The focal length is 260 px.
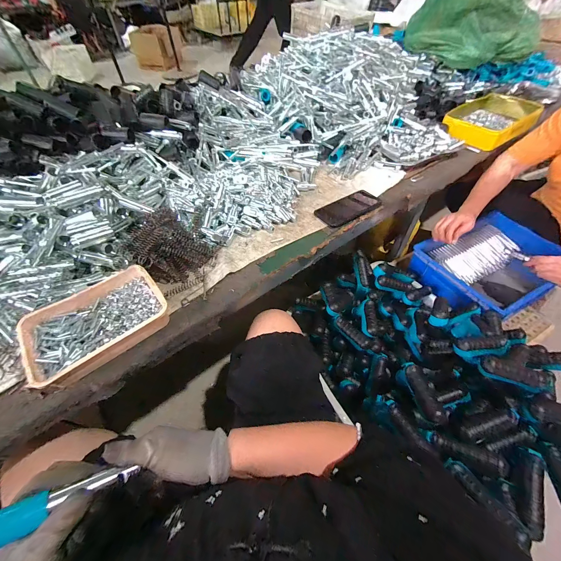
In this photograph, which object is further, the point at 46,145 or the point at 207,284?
the point at 46,145

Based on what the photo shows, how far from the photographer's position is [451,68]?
1.142 m

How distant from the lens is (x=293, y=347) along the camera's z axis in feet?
1.829

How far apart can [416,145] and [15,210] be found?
1.005m

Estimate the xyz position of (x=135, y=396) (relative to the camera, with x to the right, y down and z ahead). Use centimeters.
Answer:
(-51.3, 41.3, 91.7)

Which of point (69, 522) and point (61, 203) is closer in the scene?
point (69, 522)

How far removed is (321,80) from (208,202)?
1.846 ft

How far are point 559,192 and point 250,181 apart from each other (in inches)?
37.28

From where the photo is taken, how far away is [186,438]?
1.040ft

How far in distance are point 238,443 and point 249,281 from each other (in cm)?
27.4

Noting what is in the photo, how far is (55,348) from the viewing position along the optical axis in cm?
40.6

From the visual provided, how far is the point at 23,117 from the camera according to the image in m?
0.568

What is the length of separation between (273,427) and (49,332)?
390 mm

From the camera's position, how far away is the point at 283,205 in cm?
62.2

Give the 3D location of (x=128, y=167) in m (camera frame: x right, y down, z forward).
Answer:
(-0.375, -0.279, 0.636)

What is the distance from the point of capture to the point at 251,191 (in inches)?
23.32

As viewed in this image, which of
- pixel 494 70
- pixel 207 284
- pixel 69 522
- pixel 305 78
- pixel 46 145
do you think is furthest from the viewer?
pixel 494 70

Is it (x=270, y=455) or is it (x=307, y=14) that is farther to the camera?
(x=307, y=14)

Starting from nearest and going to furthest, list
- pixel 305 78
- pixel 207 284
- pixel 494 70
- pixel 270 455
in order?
1. pixel 270 455
2. pixel 207 284
3. pixel 305 78
4. pixel 494 70

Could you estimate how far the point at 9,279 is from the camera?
0.476 metres

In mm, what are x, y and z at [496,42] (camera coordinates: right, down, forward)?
(878, -968, 1052)

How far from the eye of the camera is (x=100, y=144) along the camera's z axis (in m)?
0.587

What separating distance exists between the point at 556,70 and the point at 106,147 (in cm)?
218.7
